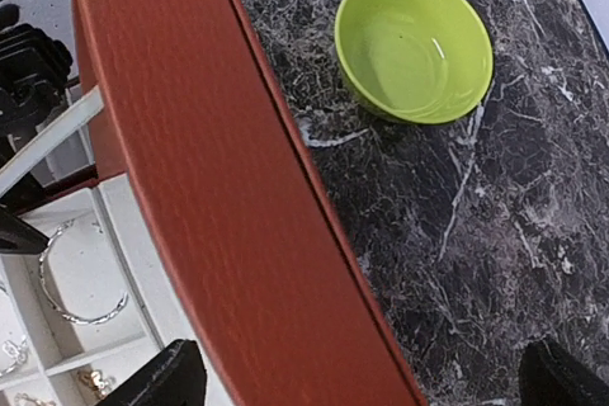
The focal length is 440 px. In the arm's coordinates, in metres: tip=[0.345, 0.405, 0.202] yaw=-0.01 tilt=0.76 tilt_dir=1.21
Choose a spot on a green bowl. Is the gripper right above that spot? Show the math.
Green bowl: pixel (414, 45)
Where the gripper would land: (272, 298)
Error right in the picture ≈ 0.095 m
Error up in the picture ≈ 0.182 m
Picture right, in the arm's axes = (cos(yaw), sin(yaw)) = (cos(-0.01), sin(-0.01)) = (1.000, -0.010)
Picture up, in the arm's axes = (-sin(yaw), cos(yaw)) = (0.010, 1.000)
Move = error right × picture right + error up × picture up = 0.095 × (1.000, -0.010) + 0.182 × (0.010, 1.000) = (0.097, 0.181) m
Goal = tip + move = (0.345, 0.405) + (0.097, 0.181) = (0.442, 0.586) m
Distance to move = √(0.097² + 0.181²) = 0.205 m
Lined up (within 0.02 m)? 0.205 ≥ 0.02, so no
